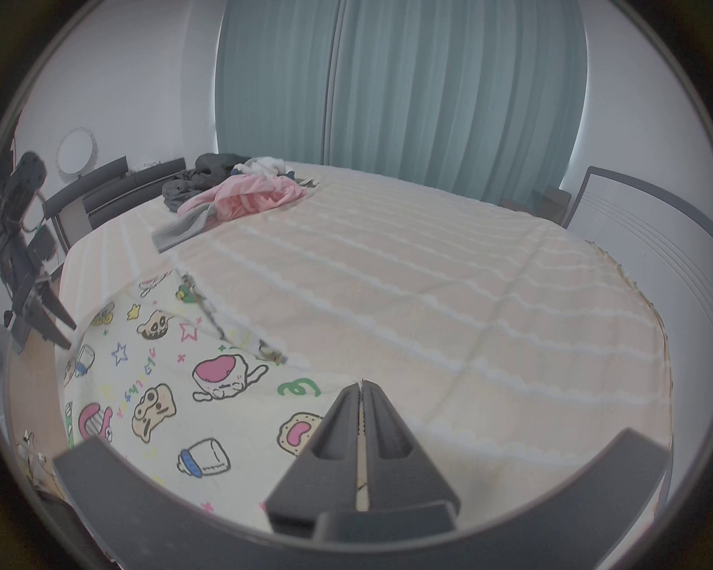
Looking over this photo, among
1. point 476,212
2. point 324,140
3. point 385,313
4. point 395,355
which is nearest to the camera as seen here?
point 395,355

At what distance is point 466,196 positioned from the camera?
1191mm

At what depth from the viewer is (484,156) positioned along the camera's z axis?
968 mm

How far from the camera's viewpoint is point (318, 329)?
0.204 meters

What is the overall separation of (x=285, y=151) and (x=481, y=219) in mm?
1727

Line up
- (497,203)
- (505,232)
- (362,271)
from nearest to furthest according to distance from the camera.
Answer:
1. (362,271)
2. (505,232)
3. (497,203)

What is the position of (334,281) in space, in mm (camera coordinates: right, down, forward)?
(-30, -5, 267)

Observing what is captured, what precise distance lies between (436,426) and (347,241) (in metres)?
0.318

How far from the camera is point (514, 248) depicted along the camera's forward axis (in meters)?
0.398

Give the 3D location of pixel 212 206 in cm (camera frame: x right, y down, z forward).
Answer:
(-33.5, -18.3, 36.4)

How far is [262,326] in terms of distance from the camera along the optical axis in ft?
0.651

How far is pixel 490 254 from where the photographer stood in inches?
15.04

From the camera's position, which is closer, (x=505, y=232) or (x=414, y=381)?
(x=414, y=381)

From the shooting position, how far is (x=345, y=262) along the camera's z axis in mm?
306

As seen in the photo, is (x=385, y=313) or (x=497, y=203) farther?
(x=497, y=203)

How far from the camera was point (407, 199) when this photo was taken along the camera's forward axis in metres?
0.678

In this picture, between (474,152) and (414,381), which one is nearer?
(414,381)

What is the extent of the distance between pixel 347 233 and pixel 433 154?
3.907ft

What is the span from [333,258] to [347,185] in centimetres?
56.3

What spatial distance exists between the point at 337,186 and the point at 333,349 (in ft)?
2.285

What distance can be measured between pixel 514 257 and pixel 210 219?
0.714 m

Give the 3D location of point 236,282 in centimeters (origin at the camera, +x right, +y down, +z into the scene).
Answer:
(-16.8, -0.3, 24.4)

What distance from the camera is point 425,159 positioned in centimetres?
113.5
